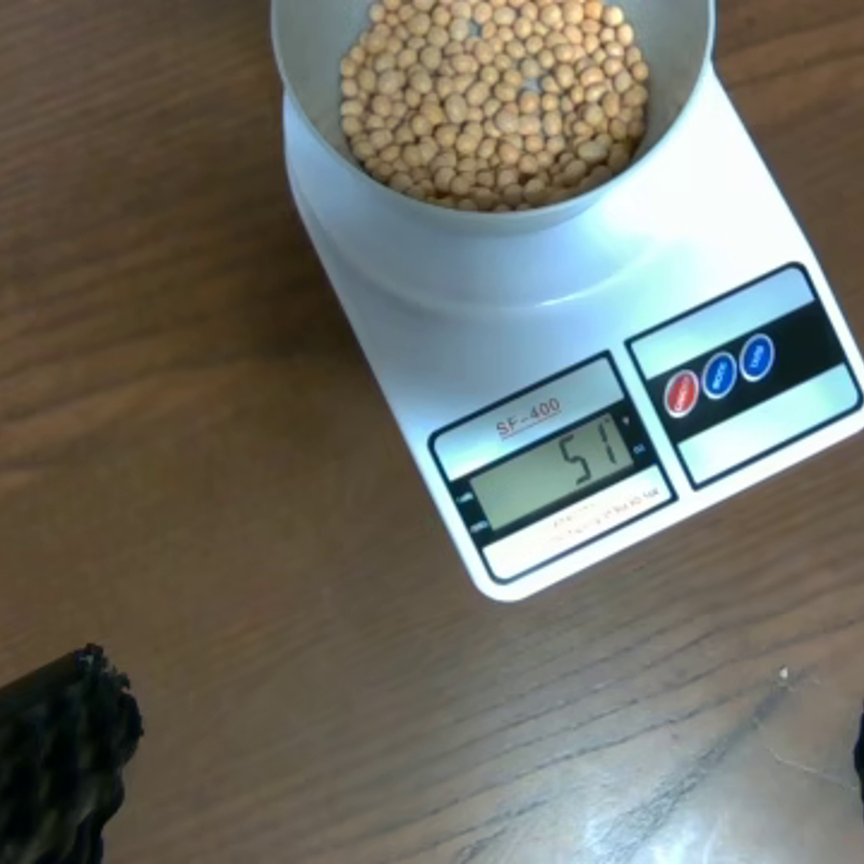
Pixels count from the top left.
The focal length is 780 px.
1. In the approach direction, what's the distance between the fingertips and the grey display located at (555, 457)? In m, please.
0.158 metres.
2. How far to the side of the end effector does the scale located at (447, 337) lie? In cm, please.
1.9 centimetres left.
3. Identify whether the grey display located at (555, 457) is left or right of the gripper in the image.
Right.
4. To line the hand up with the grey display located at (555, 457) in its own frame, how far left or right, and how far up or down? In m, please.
0.017 metres right, 0.049 metres down.
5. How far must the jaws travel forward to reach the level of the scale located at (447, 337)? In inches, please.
6.9 inches.
